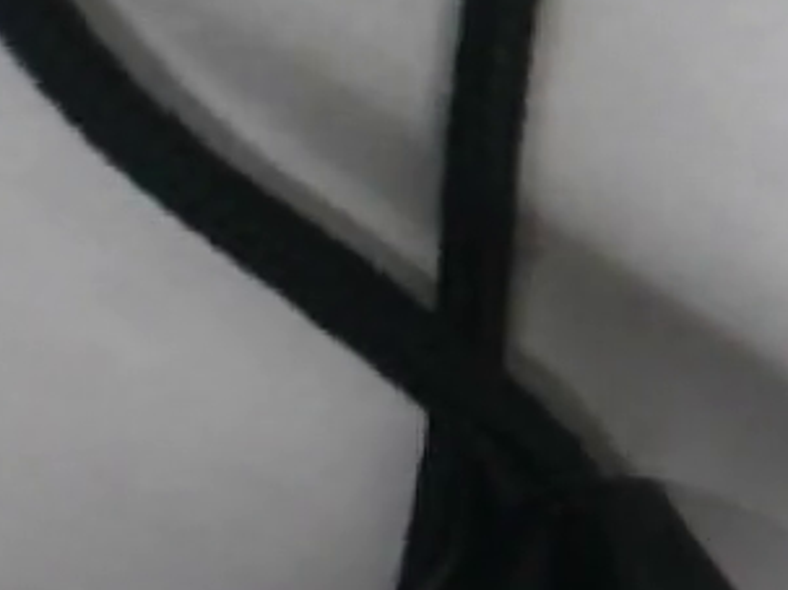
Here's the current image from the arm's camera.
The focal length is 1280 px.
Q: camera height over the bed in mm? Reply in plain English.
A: It's 105 mm up.
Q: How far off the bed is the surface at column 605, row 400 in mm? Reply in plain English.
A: Its height is 0 mm.
